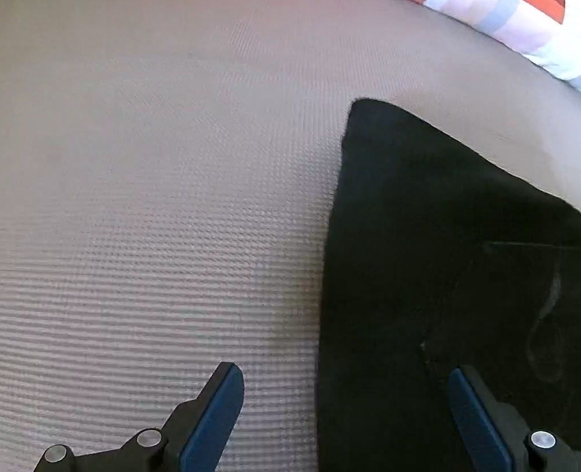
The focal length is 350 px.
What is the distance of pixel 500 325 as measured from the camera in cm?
12.9

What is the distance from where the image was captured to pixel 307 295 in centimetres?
15.5

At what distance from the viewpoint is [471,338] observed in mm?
124

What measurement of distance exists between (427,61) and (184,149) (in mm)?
247

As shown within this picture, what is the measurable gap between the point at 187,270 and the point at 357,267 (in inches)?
2.88

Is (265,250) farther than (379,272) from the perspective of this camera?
Yes

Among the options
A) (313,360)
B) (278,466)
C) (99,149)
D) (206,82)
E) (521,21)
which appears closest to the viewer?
(278,466)

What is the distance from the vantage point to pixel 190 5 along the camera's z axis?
25.0 cm

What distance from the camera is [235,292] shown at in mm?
149

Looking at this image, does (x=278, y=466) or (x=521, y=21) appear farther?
(x=521, y=21)

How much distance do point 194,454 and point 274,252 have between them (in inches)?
4.06

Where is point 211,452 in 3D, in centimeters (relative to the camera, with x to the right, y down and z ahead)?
(-2.3, 5.6, 7.9)

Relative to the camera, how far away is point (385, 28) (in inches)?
11.85

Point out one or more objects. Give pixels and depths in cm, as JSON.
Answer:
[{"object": "bed", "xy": [115, 208], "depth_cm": 15.4}]

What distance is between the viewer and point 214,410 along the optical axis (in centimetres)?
8.6

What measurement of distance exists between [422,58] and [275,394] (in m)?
0.313

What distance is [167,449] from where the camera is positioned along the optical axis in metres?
0.068

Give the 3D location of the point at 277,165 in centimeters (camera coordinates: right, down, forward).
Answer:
(-0.7, -3.8, 18.6)
